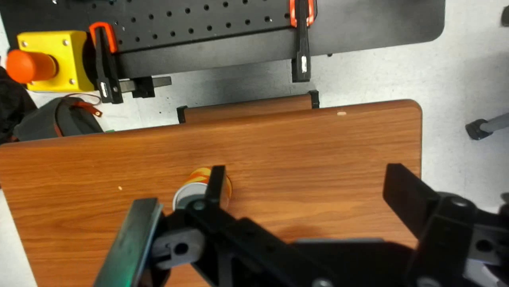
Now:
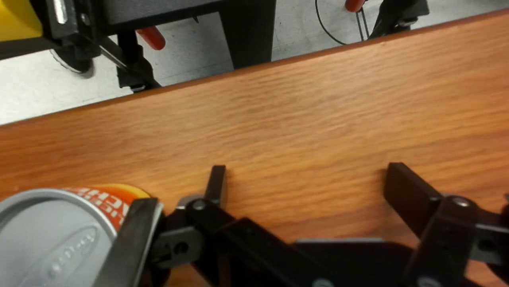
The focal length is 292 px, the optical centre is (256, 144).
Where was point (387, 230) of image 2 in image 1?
[242, 198]
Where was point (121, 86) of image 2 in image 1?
[134, 97]
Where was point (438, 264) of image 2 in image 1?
on the gripper
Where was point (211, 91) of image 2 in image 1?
[173, 136]
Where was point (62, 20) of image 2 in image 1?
[106, 94]
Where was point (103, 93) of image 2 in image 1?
hidden
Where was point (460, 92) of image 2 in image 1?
[279, 149]
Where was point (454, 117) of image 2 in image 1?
[275, 159]
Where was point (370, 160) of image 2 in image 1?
[238, 172]
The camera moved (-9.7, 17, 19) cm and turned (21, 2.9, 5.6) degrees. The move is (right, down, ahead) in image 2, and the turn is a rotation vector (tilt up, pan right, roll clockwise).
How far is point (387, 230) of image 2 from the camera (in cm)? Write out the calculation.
Same point in image 1: (242, 198)
Lens distortion: small
Without the rotation = (242, 198) rotated by (-21, -2.9, -5.6) degrees = (236, 325)
Parallax in x = 236 - 387 = -151 px
Pixels from centre = 236 - 256 = -20 px
Depth = (focal length · move right - pixels from centre · move ahead) / parallax = (292 · (-9.7) - (-20) · 19) / (-151) = (-2832.4 - (-380)) / (-151) = -2452.4 / (-151) = 16.2 cm
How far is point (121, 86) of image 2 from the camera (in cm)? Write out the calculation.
Same point in image 1: (134, 97)
Lens distortion: small
Without the rotation = (134, 97) rotated by (-21, -2.9, -5.6) degrees = (115, 219)
Parallax in y = 219 - 86 = 133 px
Pixels from centre = 219 - 144 = 75 px
Depth = (focal length · move down - pixels from centre · move ahead) / parallax = (292 · 17 - 75 · 19) / 133 = (4964 - 1425) / 133 = 3539 / 133 = 26.6 cm
